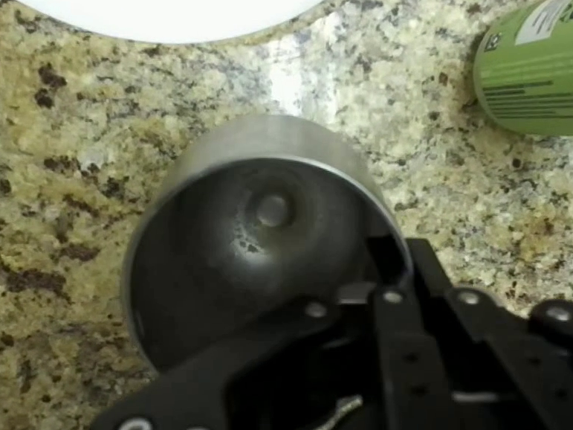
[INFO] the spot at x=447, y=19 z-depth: 30 cm
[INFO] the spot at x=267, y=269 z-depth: 22 cm
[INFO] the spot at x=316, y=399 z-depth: 12 cm
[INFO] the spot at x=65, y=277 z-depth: 28 cm
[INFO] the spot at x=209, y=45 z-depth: 28 cm
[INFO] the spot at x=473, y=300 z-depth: 13 cm
